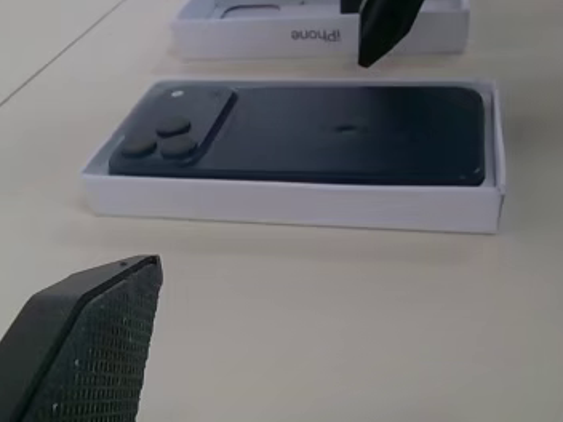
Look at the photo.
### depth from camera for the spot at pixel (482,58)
The spot at pixel (482,58) lies at roughly 13.9 inches from the camera.

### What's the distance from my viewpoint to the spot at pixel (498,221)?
The estimated depth of the spot at pixel (498,221) from the camera is 9.1 inches.

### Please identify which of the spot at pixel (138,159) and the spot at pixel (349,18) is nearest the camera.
Of the spot at pixel (138,159) and the spot at pixel (349,18), nearest the camera position is the spot at pixel (138,159).

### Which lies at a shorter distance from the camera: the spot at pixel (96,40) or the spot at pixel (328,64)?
Comparing how far the spot at pixel (96,40) and the spot at pixel (328,64) are from the camera, the nearer is the spot at pixel (328,64).

